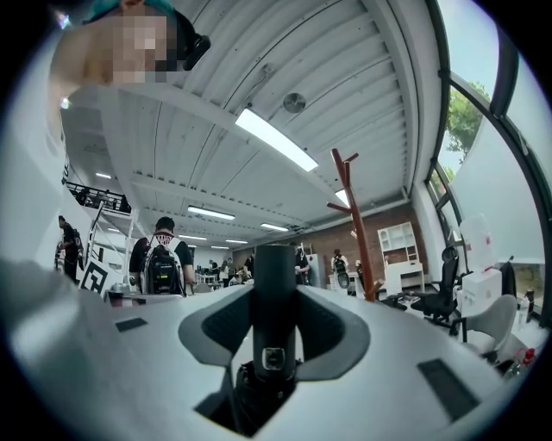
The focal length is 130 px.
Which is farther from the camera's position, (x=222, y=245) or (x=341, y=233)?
(x=222, y=245)

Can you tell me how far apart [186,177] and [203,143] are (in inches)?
39.53

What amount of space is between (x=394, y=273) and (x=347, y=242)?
1.85 metres

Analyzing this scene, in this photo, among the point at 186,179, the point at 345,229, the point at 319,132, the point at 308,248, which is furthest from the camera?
the point at 308,248

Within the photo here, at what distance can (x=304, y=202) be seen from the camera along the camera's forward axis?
12.028 feet

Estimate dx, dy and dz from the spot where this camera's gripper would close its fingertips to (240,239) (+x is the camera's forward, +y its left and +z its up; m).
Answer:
(5.657, 1.692, -0.832)

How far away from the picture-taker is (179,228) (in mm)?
5033

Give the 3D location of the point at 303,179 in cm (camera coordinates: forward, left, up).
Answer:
(266.3, -54.5, 87.2)

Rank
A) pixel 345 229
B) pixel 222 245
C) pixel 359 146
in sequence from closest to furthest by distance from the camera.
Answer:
pixel 359 146
pixel 345 229
pixel 222 245

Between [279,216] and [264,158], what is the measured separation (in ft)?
8.34

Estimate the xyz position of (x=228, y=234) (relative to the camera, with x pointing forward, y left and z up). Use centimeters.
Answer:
(603.8, 238.5, -68.7)

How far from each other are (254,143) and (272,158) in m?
0.61

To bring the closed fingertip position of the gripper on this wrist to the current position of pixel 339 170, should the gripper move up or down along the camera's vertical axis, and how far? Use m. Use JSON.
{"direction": "up", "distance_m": 0.259}

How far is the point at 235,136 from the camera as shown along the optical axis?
5.246 feet

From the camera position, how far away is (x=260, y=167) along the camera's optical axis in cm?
225.9

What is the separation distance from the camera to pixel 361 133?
1.53 m

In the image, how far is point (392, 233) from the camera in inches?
122.41

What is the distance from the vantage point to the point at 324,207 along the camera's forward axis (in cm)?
395.0

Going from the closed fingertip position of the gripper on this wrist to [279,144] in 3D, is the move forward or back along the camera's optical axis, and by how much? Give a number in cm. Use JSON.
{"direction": "forward", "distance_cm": 126.7}

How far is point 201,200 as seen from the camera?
282.5 centimetres

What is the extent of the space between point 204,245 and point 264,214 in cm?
396.8

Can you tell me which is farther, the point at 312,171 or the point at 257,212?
the point at 257,212

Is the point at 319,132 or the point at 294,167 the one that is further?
the point at 294,167

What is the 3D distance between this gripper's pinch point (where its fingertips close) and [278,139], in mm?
1531

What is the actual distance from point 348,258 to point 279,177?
3.65 meters

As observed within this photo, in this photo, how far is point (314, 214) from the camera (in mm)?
4530

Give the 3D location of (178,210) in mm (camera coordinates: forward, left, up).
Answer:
(3581, 3190, 320)
